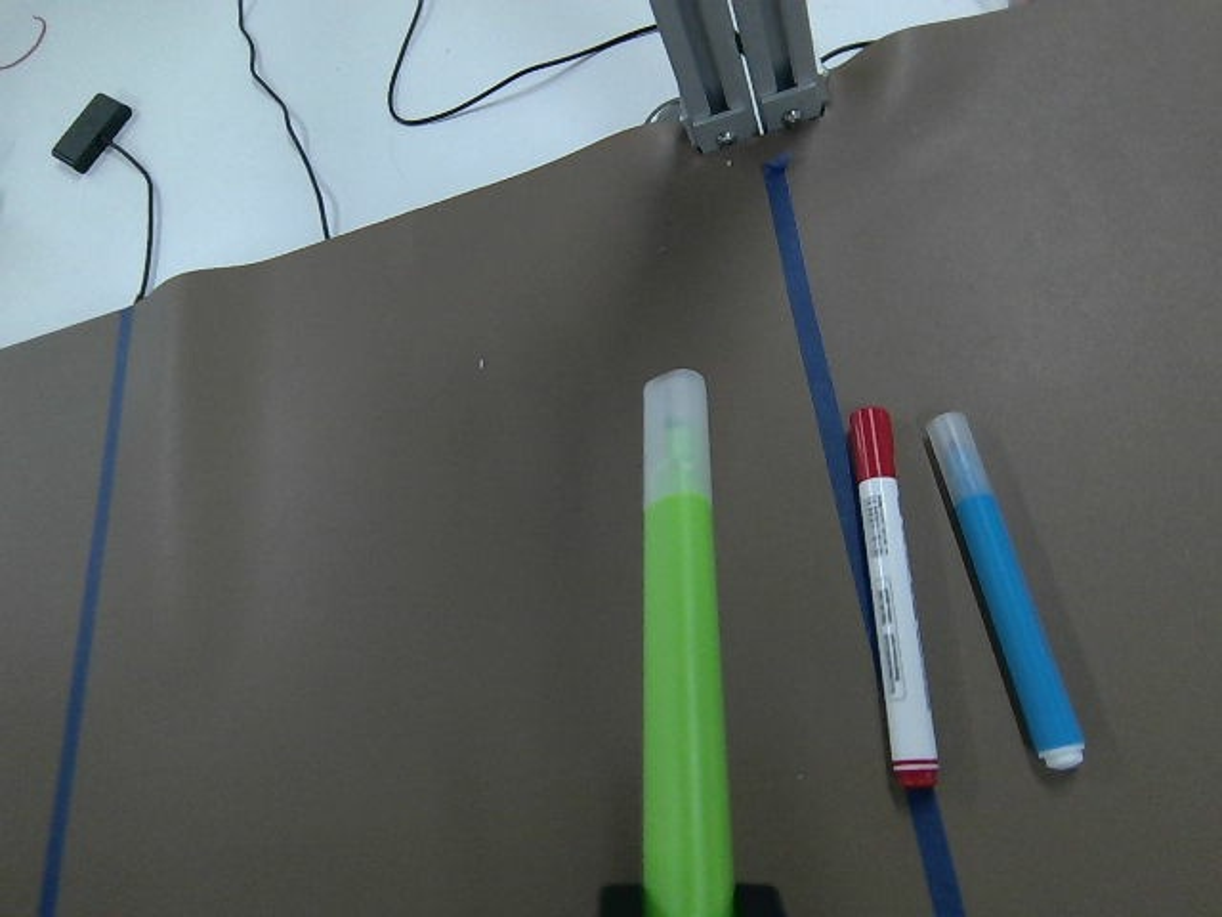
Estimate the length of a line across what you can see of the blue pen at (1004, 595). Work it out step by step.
Actual span ≈ 13.5 cm
Endpoints: (939, 417), (1069, 769)
Span in pixels = √((1069 − 939)² + (769 − 417)²) = 375 px
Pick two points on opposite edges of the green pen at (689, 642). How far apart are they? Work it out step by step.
Actual span ≈ 1.5 cm
Endpoints: (644, 642), (718, 642)
Span in pixels = 718 − 644 = 74 px
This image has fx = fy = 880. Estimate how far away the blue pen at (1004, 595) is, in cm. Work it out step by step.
Distance = focal length × actual span / span in pixels = 880 × 13.5 / 375 = 31.7 cm
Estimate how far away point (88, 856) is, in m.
0.387
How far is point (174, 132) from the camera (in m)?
0.737
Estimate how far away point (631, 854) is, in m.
0.327
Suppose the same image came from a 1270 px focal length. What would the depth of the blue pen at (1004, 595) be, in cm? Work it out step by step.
Distance = focal length × actual span / span in pixels = 1270 × 13.5 / 375 = 45.7 cm
